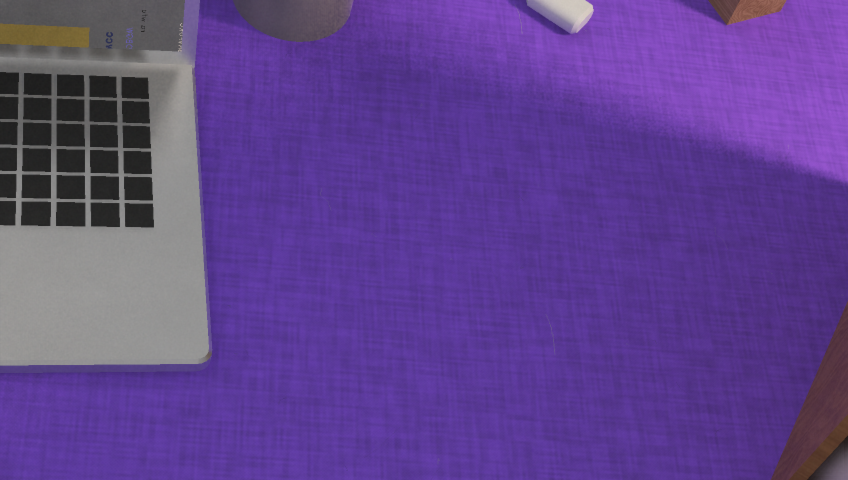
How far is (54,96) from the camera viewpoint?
89.9 centimetres

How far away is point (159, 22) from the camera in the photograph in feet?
3.000

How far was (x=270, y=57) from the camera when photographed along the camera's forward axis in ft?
3.179

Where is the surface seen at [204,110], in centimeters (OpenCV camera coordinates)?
(-13.5, -8.0, 93.2)

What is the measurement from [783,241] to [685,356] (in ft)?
0.403

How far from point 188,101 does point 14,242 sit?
0.478ft

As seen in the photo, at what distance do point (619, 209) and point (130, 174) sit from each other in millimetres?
305

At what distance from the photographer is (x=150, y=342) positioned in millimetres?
817

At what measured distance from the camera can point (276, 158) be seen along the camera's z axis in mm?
923

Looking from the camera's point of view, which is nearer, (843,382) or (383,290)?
(843,382)

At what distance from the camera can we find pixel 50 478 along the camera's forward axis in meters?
0.773

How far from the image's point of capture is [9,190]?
85.3cm

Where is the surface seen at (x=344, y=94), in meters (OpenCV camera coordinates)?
(-0.051, -0.093, 0.964)

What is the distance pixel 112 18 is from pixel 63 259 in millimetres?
161

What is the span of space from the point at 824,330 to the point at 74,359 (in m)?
0.454

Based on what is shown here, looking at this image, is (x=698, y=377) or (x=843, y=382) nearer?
(x=843, y=382)

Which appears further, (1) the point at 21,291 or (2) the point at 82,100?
(2) the point at 82,100

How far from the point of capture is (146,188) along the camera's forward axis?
87.3cm

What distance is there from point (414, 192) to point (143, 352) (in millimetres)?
207

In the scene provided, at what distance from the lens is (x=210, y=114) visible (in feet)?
3.057

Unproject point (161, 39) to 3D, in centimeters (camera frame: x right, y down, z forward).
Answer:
(-16.0, -12.2, 92.1)
